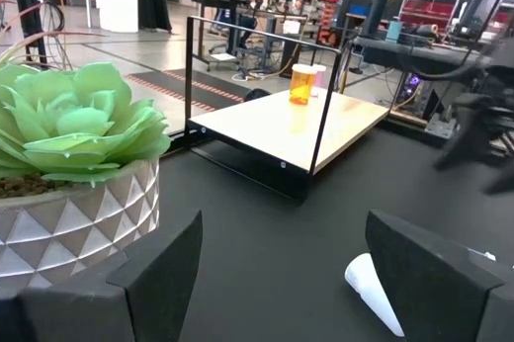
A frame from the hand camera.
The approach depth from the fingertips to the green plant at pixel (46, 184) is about 2.4 centimetres.
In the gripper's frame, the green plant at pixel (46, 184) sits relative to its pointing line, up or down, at 0.4 centimetres up.
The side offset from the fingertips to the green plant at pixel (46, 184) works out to 9.7 centimetres to the left.
